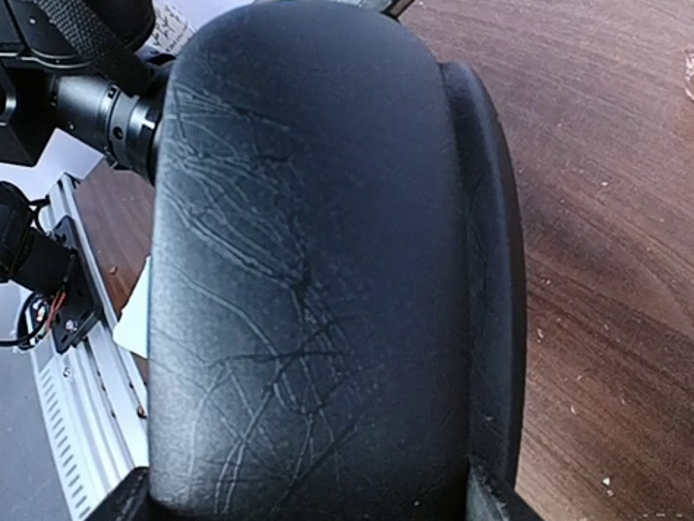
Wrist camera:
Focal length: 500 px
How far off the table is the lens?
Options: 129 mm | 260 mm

260 mm

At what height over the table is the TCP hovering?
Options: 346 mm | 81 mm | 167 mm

167 mm

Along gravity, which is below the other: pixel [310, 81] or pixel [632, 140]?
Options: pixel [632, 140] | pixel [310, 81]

pixel [632, 140]

